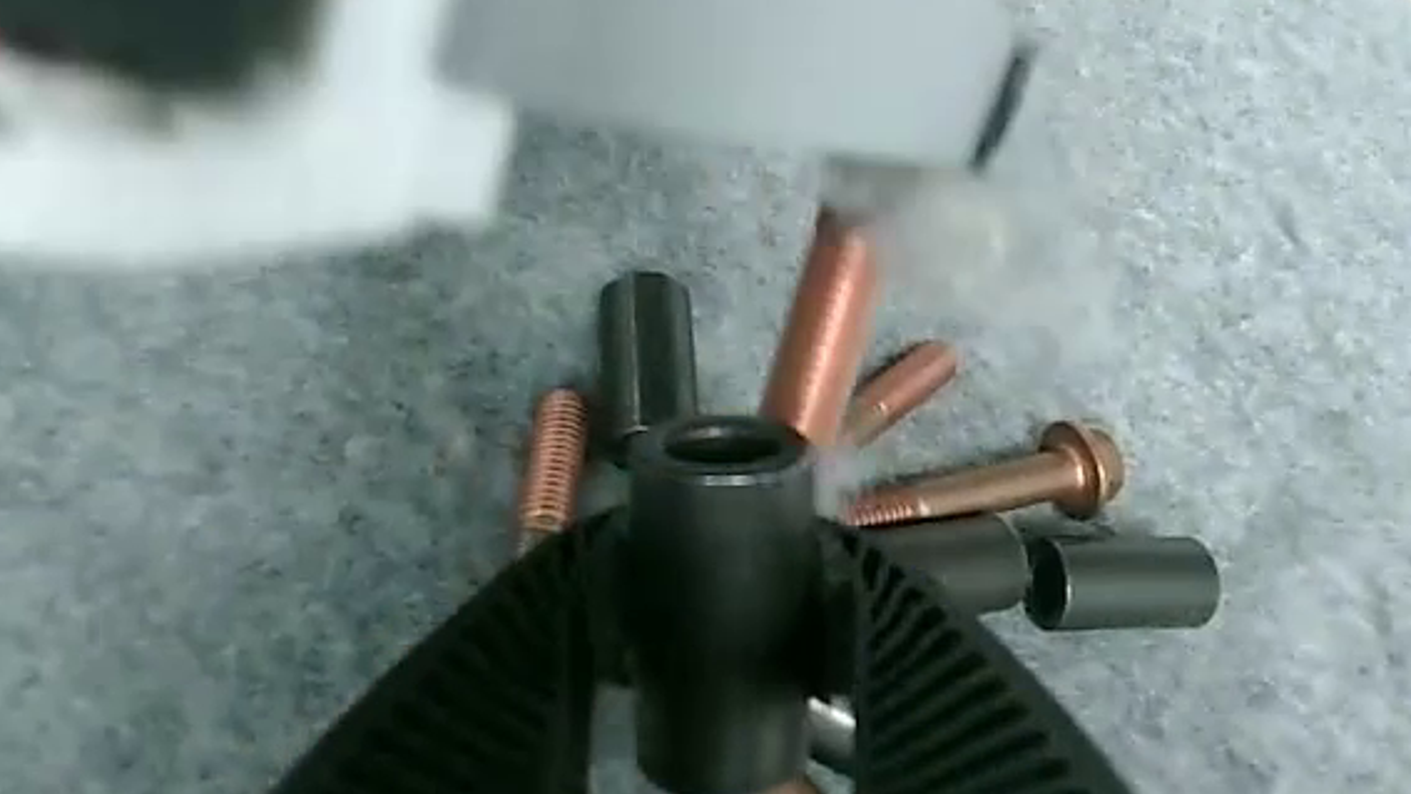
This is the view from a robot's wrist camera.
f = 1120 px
How much distance lies between the bolt at pixel (1073, 474) and the dark cylindrical metal sleeve at pixel (1091, 581), point to point, in centimeters?
Around 2.4 centimeters
Jaw opening for the dark cylindrical metal sleeve at pixel (1091, 581), in centimeters?
Around 1.6 centimeters
What's the end-to-end length of the dark cylindrical metal sleeve at pixel (1091, 581), in centimeters?
Around 3.6 centimeters
Need depth of the dark cylindrical metal sleeve at pixel (1091, 581) from the camera. (in centimeters)
Around 20.2 centimeters
